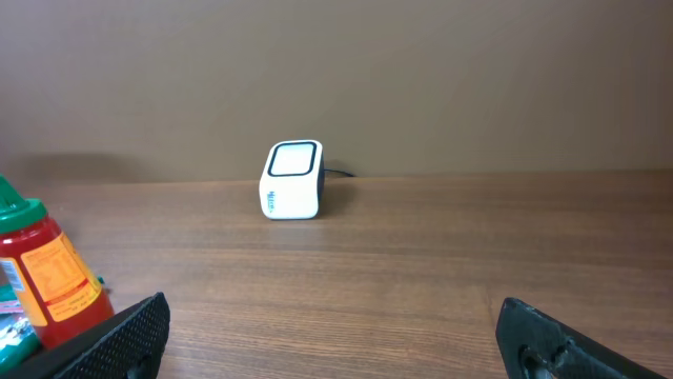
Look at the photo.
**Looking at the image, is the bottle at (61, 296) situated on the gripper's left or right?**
Should be left.

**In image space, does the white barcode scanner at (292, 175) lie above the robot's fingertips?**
Yes.

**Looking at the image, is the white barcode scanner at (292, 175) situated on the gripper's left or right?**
Should be left.

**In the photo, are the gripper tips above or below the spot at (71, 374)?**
The gripper tips appear above the spot at (71, 374) in the photo.

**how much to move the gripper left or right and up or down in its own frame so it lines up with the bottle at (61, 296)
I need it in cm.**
You'd move 24.3 cm left and 14.1 cm down.

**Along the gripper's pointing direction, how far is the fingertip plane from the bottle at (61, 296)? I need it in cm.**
Estimated 15.9 cm.

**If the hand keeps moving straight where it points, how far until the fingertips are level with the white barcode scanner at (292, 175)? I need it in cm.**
40.5 cm along the approach axis.

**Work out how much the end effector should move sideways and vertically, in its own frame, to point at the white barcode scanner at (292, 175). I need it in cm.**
Move 6.4 cm left and 12.5 cm down.

